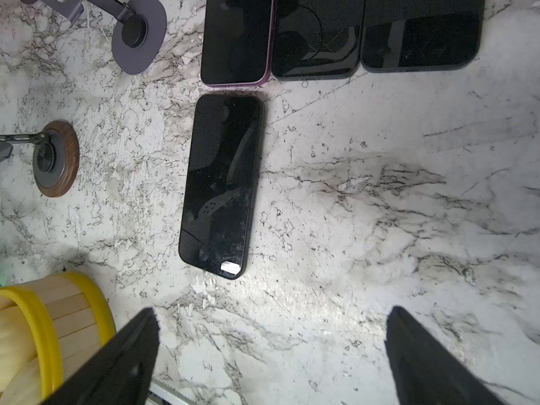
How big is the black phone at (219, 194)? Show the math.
Physical size ≈ 14.5 cm
Endpoints: (210, 271), (232, 96)
Apparent size = √((232 − 210)² + (271 − 96)²) = 176 px
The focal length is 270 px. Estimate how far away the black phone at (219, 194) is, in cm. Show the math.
Distance from the camera = focal length × physical size / apparent size = 270 × 14.5 / 176 = 22.2 cm
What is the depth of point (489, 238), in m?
0.163
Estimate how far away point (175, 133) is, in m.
0.274
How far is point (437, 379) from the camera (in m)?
0.067
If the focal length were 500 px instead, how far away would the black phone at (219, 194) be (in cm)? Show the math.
Distance from the camera = focal length × physical size / apparent size = 500 × 14.5 / 176 = 41.2 cm
